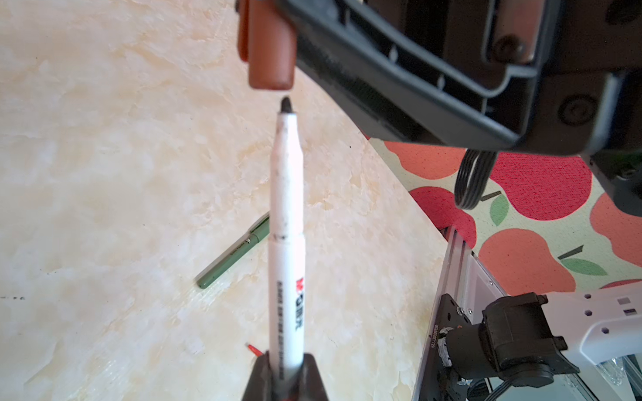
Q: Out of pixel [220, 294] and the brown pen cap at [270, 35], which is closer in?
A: brown pen cap at [270, 35]
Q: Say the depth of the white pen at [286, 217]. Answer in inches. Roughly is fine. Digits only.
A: 3
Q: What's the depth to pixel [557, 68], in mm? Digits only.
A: 93
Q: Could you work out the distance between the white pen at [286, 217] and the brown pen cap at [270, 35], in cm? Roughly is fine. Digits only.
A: 4
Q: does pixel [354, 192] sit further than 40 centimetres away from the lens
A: yes
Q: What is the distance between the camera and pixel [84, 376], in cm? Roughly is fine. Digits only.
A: 19
